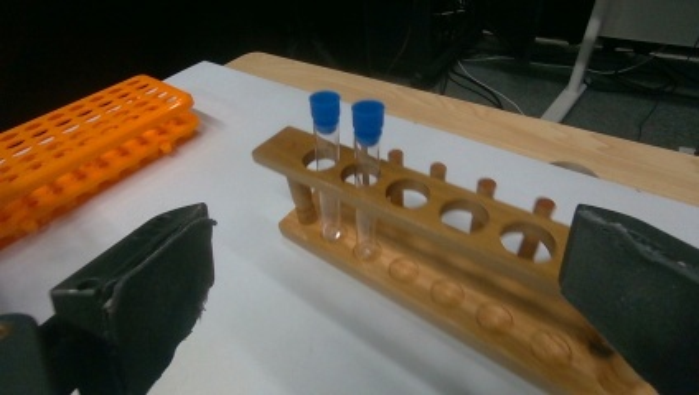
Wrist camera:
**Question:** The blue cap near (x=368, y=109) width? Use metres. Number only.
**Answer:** 0.014

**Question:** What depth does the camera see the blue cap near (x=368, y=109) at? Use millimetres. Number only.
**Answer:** 172

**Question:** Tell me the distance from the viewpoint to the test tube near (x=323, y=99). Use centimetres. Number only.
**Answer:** 18.6

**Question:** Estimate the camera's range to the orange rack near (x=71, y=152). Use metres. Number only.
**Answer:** 0.329

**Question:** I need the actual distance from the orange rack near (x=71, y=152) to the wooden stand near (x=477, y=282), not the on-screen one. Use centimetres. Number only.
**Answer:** 36.6

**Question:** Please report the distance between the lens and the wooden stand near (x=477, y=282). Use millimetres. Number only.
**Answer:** 221

